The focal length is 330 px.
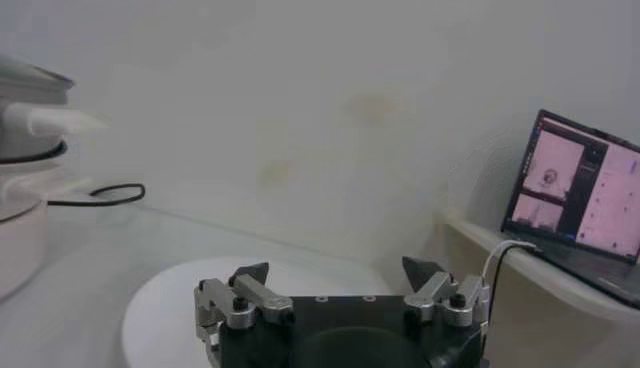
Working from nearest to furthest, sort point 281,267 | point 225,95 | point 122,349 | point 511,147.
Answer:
point 122,349 < point 281,267 < point 225,95 < point 511,147

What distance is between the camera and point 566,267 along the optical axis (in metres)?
0.491

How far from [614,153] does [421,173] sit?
0.391 metres

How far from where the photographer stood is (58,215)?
518mm

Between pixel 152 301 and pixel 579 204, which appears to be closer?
pixel 152 301

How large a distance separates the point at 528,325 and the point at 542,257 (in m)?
0.365

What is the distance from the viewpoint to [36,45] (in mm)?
561

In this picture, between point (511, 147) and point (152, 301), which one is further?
point (511, 147)

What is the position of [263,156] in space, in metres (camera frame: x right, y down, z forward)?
(-0.118, -0.067, 0.660)

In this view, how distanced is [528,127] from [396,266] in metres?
0.424

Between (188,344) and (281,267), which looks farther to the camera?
(281,267)

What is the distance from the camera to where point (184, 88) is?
0.612 metres

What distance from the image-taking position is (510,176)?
0.739m

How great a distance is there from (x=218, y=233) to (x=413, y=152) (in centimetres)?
43.1

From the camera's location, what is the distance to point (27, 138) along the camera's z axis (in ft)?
0.929

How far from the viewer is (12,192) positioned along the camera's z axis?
10.92 inches

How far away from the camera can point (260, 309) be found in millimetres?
148

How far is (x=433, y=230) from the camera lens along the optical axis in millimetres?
740

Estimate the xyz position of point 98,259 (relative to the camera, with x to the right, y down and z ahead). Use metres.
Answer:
(-0.301, 0.093, 0.438)

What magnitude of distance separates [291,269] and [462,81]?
513 millimetres

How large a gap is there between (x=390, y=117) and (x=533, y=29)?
353mm

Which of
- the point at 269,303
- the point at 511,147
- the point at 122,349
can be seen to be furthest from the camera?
the point at 511,147

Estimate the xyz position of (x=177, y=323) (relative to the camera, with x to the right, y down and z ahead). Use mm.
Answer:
(-158, 145, 356)
